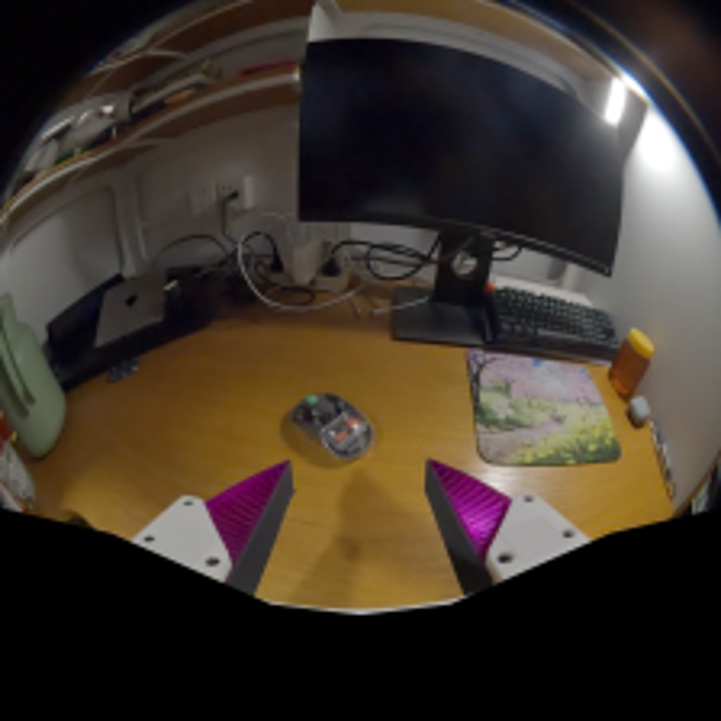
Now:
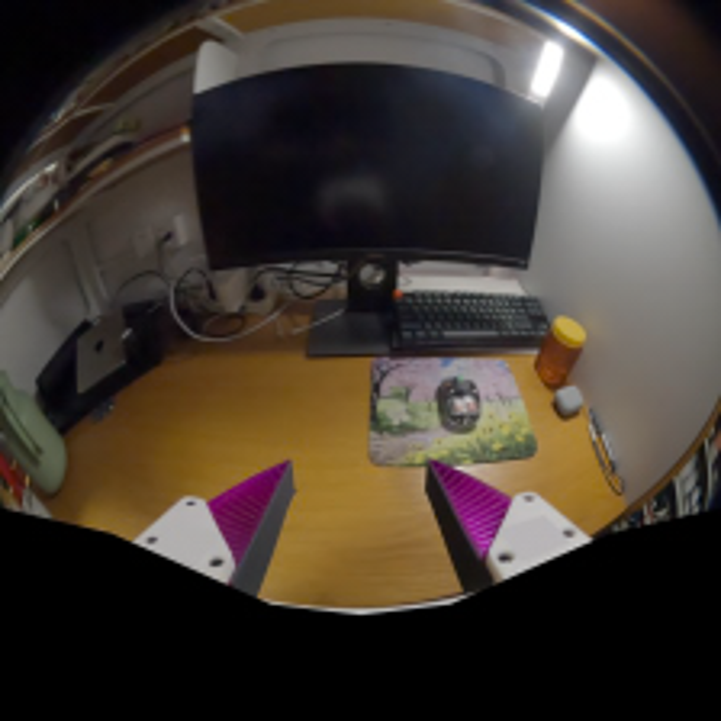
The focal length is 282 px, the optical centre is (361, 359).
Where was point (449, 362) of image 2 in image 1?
[539, 362]
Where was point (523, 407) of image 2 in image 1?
[606, 412]
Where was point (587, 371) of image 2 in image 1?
[653, 384]
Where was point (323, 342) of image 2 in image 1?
[410, 326]
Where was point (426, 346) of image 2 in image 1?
[518, 343]
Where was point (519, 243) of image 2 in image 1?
[604, 249]
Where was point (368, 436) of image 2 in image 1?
[475, 428]
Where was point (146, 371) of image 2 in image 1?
[187, 334]
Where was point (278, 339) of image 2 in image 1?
[356, 318]
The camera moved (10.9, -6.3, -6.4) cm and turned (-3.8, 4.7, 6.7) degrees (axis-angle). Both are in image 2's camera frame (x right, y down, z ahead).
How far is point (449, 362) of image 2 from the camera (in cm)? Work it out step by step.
Same point in image 1: (539, 362)
Lens distortion: too large to triangulate
Depth by eye ≈ 50.6 cm
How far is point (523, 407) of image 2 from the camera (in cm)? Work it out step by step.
Same point in image 1: (606, 412)
Lens distortion: too large to triangulate
Depth by eye ≈ 42.4 cm
